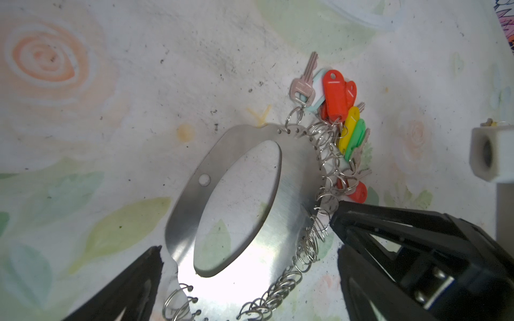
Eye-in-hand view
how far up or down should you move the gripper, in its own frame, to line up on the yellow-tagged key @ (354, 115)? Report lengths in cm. 3.7 cm up
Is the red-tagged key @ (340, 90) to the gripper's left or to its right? right
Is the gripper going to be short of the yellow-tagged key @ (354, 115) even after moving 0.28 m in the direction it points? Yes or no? no
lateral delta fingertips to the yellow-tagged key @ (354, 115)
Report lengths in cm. 11.1 cm to the right
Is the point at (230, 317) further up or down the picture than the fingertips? down
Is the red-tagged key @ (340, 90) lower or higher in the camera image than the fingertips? higher
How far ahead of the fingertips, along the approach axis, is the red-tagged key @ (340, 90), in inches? around 4.8 in
